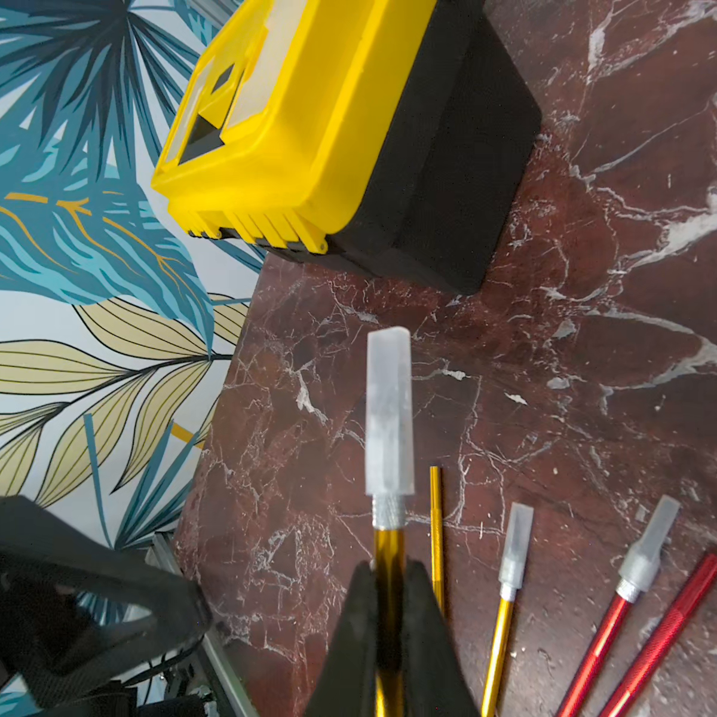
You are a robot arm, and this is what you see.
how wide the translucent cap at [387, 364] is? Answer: Approx. 11mm
